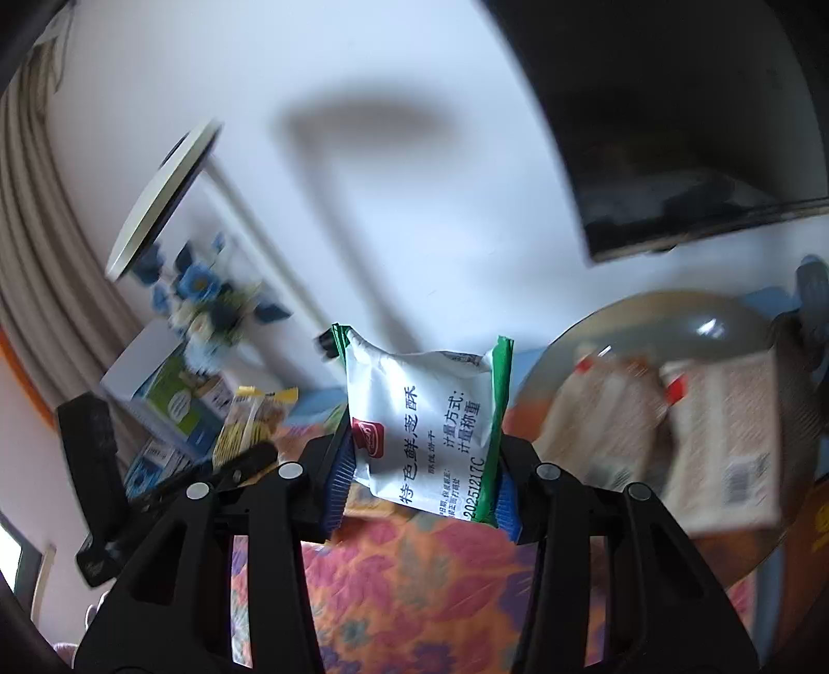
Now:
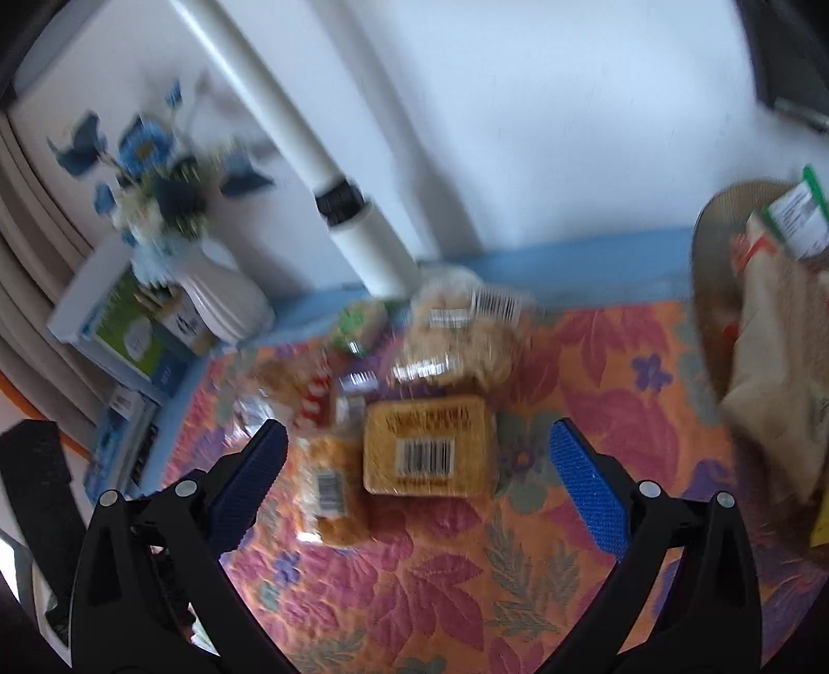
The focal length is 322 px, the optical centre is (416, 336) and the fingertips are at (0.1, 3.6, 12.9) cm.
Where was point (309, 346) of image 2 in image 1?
[313, 428]
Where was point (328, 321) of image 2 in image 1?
[326, 413]
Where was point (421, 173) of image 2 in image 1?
[383, 317]
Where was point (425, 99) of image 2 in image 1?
[381, 271]
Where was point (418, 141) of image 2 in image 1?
[380, 298]
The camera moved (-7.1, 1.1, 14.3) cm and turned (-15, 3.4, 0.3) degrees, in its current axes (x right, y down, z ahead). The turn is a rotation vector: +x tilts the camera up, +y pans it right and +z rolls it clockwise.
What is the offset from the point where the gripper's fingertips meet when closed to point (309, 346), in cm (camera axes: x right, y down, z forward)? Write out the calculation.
Same point in image 1: (313, 428)
Lens distortion: too large to triangulate
Depth by eye ≈ 31.8 cm
Right of the camera ≈ -11.0 cm
Down from the camera ≈ 1.0 cm
From the fingertips = (right, down, depth) - fingertips = (-11.0, 1.0, 31.8) - (0.1, 3.6, 12.9) = (-11.1, -2.6, 18.9) cm
Between the fingers? no
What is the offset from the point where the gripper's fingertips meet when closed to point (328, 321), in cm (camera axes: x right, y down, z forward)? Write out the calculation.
Same point in image 1: (326, 413)
Lens distortion: too large to triangulate
Depth by eye ≈ 32.4 cm
Right of the camera ≈ -9.1 cm
Down from the camera ≈ -1.5 cm
From the fingertips = (right, down, depth) - fingertips = (-9.1, -1.5, 32.4) - (0.1, 3.6, 12.9) = (-9.2, -5.1, 19.5) cm
Between the fingers? no
